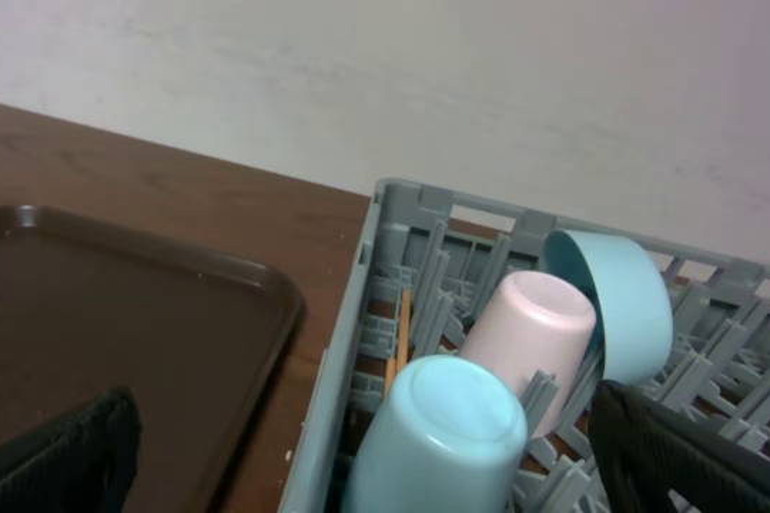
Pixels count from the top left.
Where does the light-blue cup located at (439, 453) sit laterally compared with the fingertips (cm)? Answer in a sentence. Measured left/right from the fingertips, the light-blue cup located at (439, 453) sits 3.2 cm to the right.
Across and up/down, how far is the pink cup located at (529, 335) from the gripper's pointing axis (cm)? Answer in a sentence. It's 9.8 cm to the right and 7.7 cm down in the gripper's frame.
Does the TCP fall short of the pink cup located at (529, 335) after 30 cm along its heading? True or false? False
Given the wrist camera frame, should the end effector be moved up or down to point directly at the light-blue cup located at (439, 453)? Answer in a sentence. To aim directly at the light-blue cup located at (439, 453), the end effector must shift, in its own camera frame, down.
